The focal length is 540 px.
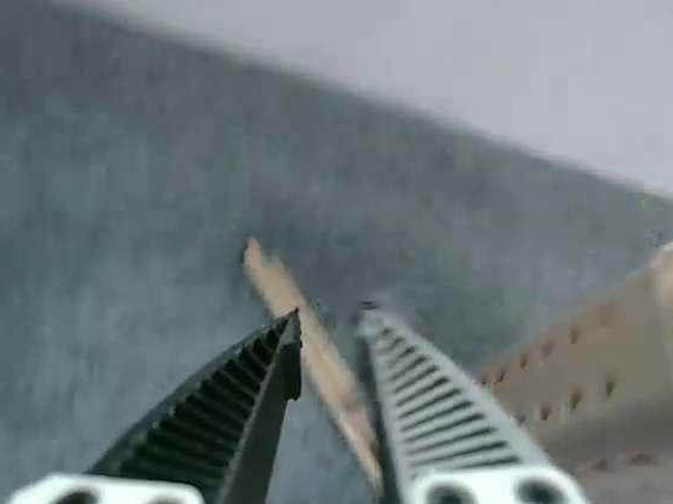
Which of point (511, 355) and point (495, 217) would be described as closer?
point (511, 355)

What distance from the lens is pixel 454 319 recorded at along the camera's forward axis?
0.342 m

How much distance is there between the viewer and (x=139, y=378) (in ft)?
0.828

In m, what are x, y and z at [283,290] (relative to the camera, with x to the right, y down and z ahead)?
(-0.030, 0.022, 0.307)

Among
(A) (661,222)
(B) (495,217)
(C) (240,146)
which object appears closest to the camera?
(C) (240,146)

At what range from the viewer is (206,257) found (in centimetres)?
30.4

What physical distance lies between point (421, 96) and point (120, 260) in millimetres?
273

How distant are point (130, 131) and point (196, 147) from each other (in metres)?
0.041

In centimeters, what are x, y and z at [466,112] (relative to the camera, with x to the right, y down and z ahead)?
(10.7, -11.5, 44.9)

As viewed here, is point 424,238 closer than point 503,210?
Yes

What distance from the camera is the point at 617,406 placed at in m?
0.171

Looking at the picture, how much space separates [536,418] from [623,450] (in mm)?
41

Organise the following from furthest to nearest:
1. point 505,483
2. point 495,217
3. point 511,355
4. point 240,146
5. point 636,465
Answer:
point 495,217 → point 240,146 → point 511,355 → point 636,465 → point 505,483

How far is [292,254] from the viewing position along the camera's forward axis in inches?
12.83

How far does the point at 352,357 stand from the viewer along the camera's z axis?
0.300 meters

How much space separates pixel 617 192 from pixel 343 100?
26.1cm

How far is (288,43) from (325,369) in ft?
0.836

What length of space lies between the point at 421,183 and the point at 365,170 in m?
0.045

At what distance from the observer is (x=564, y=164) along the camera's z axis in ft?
1.594

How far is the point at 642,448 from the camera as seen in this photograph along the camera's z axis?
0.538 ft

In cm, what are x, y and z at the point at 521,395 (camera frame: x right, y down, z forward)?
(7.6, 5.9, 22.6)

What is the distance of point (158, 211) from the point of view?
31.1 centimetres

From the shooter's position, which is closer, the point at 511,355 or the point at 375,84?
the point at 511,355
